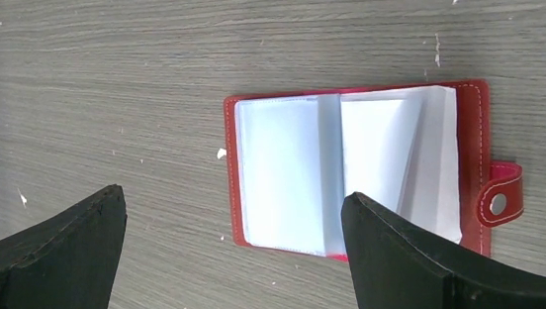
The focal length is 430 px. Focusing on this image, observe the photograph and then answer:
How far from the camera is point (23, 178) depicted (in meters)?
0.44

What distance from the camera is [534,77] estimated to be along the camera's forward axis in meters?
0.21

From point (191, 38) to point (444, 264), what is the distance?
0.858ft

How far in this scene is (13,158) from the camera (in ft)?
1.47

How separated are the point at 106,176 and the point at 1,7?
8.79 inches

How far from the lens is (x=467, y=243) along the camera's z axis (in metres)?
0.21

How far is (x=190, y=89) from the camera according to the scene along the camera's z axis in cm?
31.1

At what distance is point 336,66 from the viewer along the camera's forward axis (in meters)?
0.26

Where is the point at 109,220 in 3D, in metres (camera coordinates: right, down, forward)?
(-0.050, 0.020, 0.126)

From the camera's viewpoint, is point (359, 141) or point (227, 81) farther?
point (227, 81)

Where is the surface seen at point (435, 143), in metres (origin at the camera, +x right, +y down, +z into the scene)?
(0.077, -0.005, 0.208)

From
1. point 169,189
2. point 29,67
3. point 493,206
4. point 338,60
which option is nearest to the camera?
point 493,206

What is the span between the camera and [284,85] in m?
0.27

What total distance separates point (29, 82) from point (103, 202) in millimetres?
362

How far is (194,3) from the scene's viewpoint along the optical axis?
29.9 cm

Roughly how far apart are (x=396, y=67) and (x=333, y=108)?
1.57 inches

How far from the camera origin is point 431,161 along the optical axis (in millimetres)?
211

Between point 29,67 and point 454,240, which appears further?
point 29,67

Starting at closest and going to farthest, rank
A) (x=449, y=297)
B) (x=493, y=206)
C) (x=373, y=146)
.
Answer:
1. (x=449, y=297)
2. (x=493, y=206)
3. (x=373, y=146)

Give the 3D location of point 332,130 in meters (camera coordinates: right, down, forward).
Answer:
(0.034, -0.014, 0.248)

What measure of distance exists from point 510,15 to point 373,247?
15.6 centimetres

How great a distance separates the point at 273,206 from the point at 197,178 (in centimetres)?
7.6

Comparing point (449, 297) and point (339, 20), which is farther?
point (339, 20)
